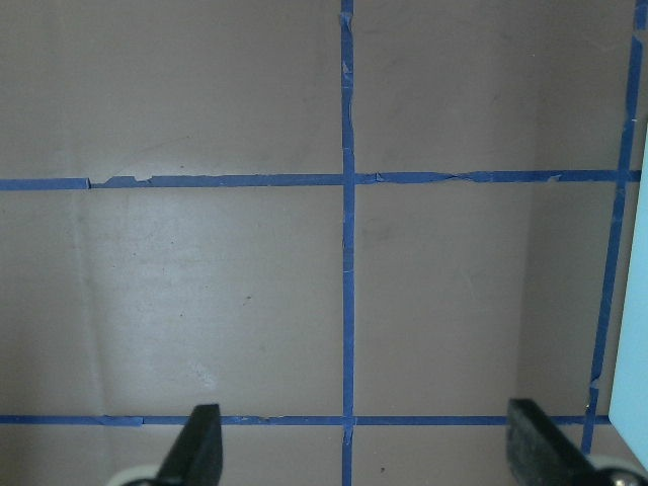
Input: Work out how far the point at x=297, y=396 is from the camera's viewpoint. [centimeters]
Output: about 46.5 centimeters
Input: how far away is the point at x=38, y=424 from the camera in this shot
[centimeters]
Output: about 48.0 centimeters
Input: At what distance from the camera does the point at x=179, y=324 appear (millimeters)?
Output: about 450 millimeters
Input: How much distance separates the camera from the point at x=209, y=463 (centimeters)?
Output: about 13.0 centimeters
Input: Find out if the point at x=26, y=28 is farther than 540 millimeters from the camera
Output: no
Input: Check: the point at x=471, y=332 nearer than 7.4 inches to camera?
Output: no
